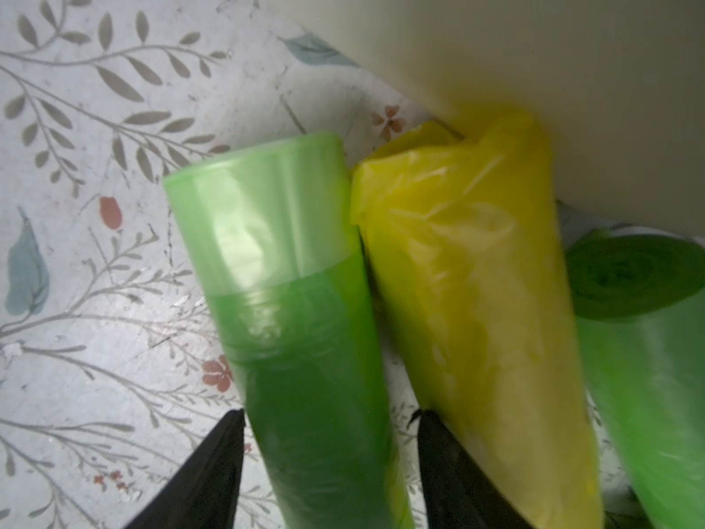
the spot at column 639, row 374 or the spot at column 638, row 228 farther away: the spot at column 638, row 228
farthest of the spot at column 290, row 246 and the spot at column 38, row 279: the spot at column 38, row 279
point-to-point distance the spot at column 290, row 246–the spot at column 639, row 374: 0.120 meters
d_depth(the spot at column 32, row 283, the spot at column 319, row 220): 0.025 meters
